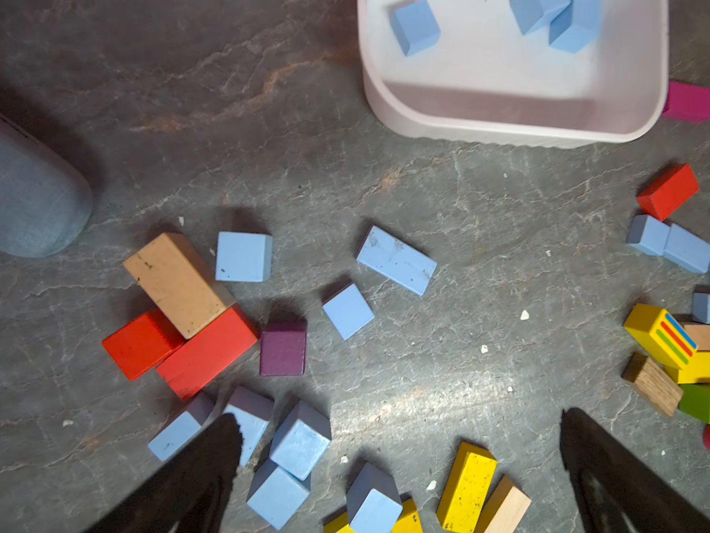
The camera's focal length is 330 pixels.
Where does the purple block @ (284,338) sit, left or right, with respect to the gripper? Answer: Left.
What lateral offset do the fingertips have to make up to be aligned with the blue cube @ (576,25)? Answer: 15.0 cm right.
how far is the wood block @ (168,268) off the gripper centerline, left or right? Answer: 14.6 cm left.
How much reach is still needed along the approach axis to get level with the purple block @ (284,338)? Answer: 10.8 cm.
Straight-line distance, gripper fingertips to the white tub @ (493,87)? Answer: 27.7 cm.
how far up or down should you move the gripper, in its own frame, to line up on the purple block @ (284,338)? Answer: 6.6 cm down.
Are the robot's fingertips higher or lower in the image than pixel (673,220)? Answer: Lower.
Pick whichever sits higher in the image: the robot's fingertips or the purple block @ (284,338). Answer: The purple block @ (284,338).
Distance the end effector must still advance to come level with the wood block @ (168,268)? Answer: 11.4 cm.
